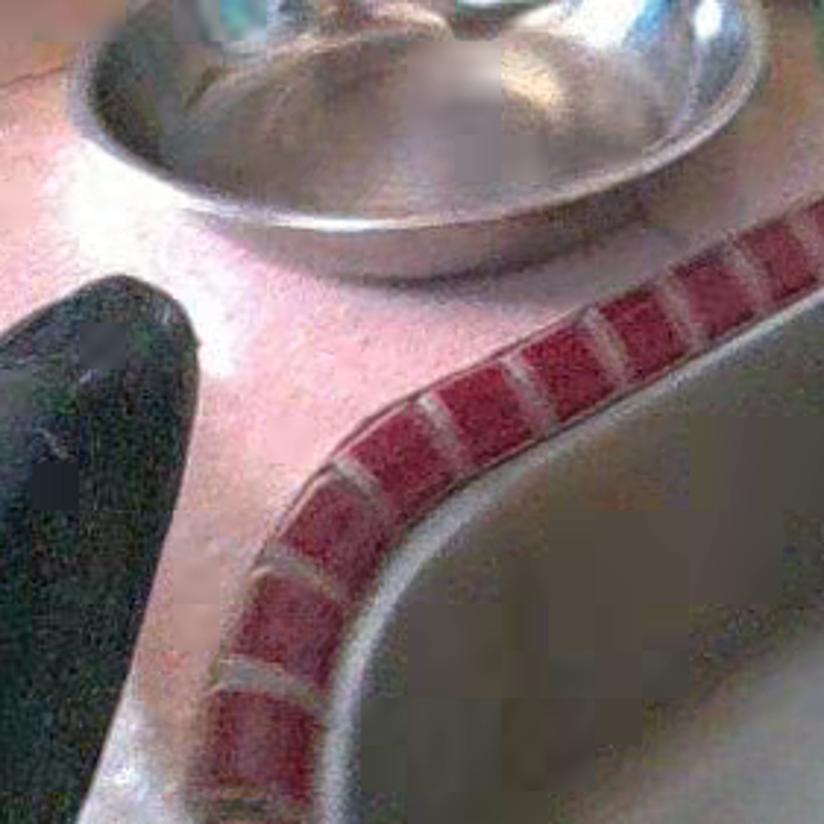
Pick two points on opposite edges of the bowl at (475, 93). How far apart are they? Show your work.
True size: about 15.2 cm
Opposite edges: (74, 93), (749, 93)
Size in the image = 749 - 74 = 675 px
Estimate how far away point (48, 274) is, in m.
0.267
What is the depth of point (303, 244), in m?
0.249
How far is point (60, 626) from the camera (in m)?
0.070
